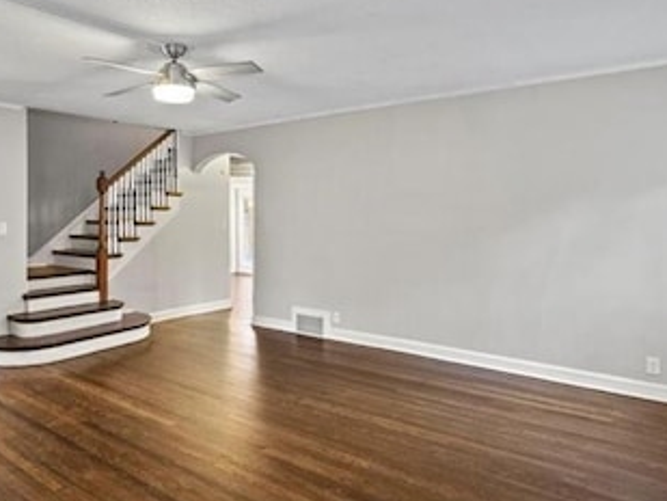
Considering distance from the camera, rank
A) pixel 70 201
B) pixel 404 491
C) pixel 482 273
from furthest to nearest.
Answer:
pixel 70 201 > pixel 482 273 > pixel 404 491

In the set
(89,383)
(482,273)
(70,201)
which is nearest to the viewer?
(89,383)

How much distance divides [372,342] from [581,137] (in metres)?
2.81

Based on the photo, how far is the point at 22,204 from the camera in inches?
207

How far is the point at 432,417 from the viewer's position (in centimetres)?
407

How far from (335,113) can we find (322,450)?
388 cm

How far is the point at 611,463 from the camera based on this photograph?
3491 millimetres

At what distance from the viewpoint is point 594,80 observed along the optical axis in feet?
15.6

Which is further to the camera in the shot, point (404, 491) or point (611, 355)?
point (611, 355)

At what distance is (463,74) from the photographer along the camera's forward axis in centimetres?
468

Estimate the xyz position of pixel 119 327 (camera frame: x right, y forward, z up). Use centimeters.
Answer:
(-242, 580, -85)

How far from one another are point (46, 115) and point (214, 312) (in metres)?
3.69

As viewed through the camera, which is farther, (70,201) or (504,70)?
(70,201)

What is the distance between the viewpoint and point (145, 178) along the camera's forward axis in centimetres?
719

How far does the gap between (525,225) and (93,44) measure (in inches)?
152

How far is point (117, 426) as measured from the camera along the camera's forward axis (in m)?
3.57

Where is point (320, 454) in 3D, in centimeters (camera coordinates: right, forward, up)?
(-11, 336, -122)

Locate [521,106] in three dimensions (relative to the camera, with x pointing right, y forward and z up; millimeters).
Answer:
(1603, 5066, 1295)

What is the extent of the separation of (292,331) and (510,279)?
2.61 metres

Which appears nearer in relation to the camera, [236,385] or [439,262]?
[236,385]

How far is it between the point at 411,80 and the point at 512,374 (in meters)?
2.75

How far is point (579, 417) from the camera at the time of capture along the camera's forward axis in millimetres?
4198

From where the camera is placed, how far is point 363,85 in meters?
4.95
